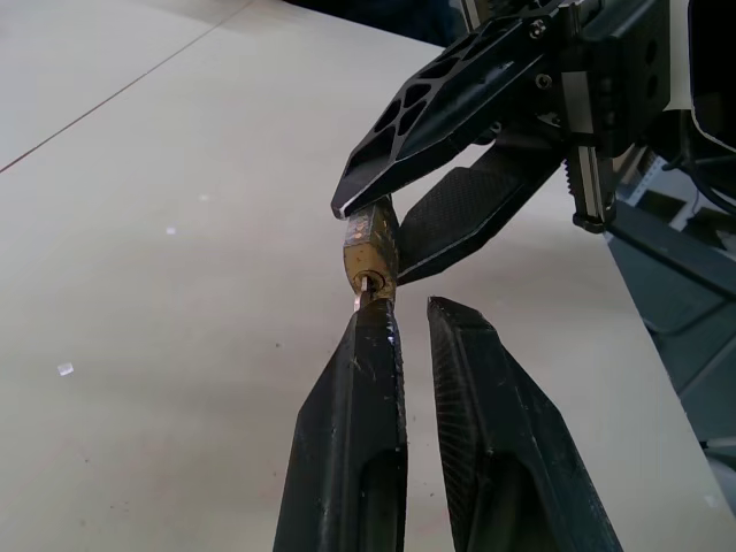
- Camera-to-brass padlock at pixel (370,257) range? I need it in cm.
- The brass padlock at pixel (370,257) is at a depth of 10.1 cm.
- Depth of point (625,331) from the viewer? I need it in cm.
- From the lens, point (625,331) is about 26.4 cm away.
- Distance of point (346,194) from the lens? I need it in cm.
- From the viewpoint of this photo, point (346,194) is 11.3 cm away.
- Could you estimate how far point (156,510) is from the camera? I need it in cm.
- In this image, the depth of point (156,510) is roughly 14.0 cm.
